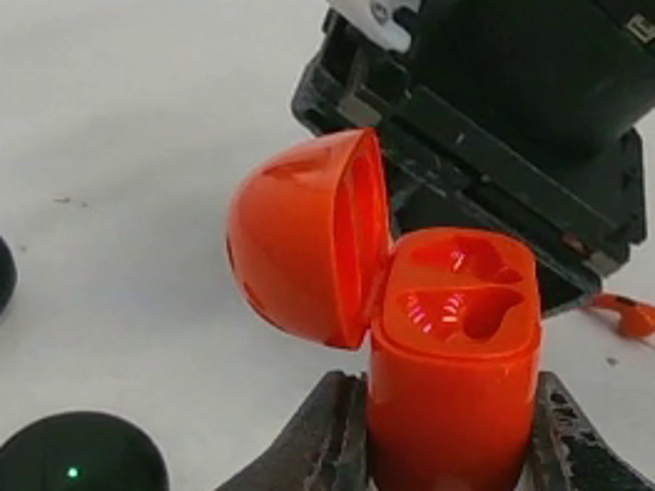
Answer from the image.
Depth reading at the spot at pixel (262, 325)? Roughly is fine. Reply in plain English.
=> Its depth is about 34 cm.
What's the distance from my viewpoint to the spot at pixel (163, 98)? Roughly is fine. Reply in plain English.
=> It's about 42 cm away.
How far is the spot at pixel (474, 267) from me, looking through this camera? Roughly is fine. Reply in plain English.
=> Maybe 13 cm.
